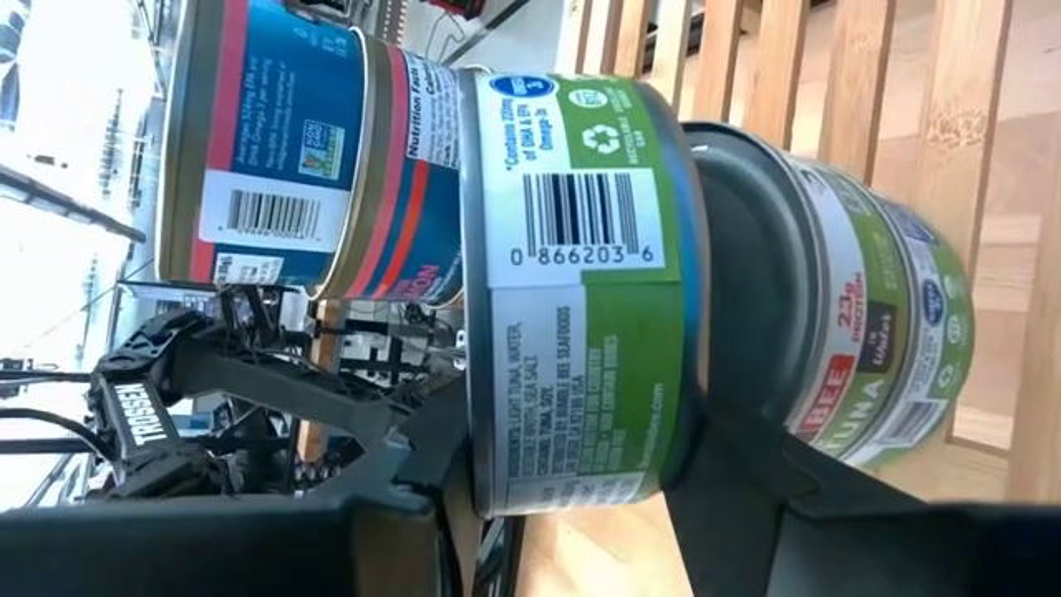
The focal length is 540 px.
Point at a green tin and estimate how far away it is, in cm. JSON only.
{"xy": [572, 282], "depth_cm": 7.5}
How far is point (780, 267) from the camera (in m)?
0.099
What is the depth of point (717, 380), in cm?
10.5
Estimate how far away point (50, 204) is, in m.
3.421
